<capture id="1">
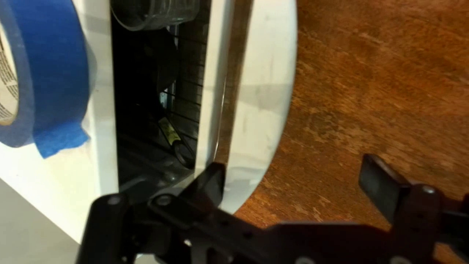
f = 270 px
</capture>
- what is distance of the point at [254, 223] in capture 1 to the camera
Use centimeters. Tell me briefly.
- 8.7 cm.
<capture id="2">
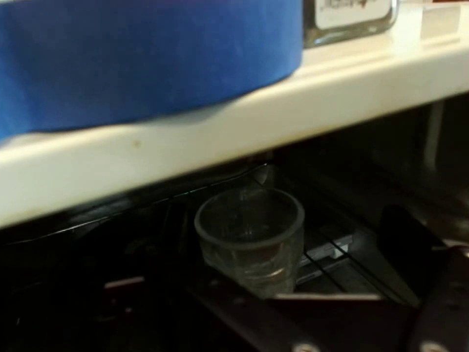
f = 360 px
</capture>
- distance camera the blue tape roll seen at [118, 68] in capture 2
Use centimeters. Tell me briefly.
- 7.0 cm.
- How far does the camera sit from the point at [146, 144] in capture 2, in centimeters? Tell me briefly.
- Approximately 7.6 cm.
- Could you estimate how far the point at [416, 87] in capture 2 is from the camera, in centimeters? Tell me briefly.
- Estimated at 10.1 cm.
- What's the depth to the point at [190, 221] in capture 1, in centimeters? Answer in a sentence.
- It's roughly 10.1 cm from the lens.
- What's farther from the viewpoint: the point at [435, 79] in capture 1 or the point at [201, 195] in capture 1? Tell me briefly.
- Farther: the point at [435, 79] in capture 1
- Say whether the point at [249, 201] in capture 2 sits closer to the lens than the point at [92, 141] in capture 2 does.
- no
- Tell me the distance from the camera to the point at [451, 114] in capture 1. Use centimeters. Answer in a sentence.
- It's 22.9 cm away.
